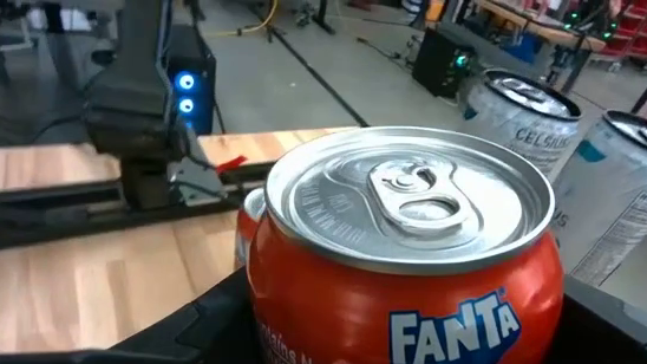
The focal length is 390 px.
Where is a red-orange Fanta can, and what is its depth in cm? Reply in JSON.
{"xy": [406, 296], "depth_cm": 6.3}
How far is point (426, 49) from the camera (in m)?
3.28
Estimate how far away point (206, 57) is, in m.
1.65
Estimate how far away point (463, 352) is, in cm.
6.4
